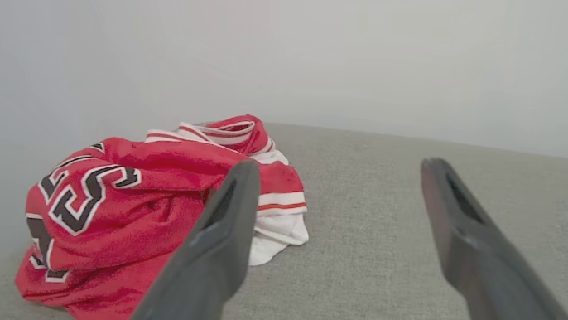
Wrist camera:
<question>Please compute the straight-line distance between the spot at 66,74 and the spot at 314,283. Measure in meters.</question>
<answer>That's roughly 0.632 meters.</answer>
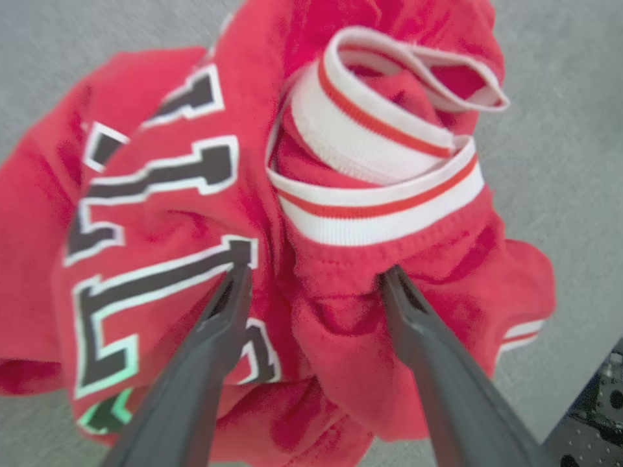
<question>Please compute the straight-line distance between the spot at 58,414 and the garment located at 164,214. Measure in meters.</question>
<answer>That's roughly 0.104 meters.</answer>
